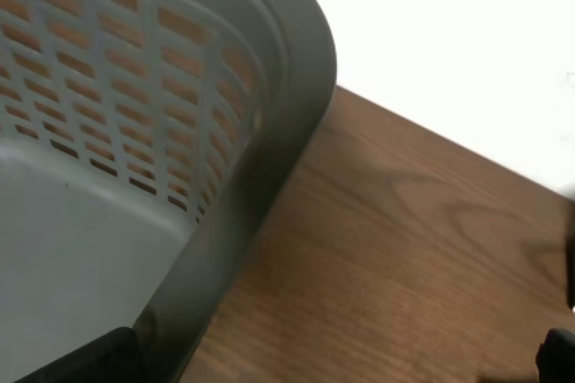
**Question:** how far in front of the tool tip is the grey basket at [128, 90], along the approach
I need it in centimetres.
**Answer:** It's 19.2cm.

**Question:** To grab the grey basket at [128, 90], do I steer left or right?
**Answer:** For the grey basket at [128, 90], it's left.

